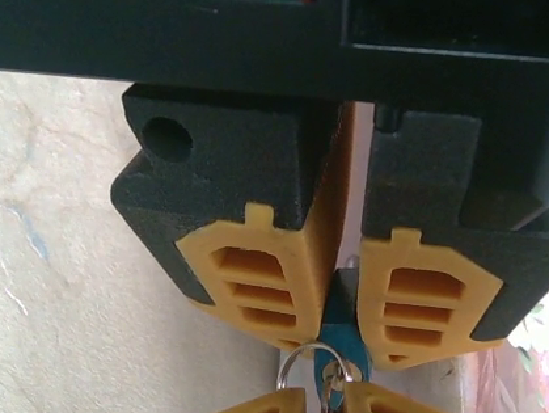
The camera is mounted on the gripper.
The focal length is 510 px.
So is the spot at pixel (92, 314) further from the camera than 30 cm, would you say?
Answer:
No.
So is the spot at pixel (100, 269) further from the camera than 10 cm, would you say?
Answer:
Yes.
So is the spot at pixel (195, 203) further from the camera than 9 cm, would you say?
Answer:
No.
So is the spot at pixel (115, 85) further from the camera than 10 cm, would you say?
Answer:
Yes.
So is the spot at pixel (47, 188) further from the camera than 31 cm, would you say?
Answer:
No.
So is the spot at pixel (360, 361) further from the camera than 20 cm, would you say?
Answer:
No.
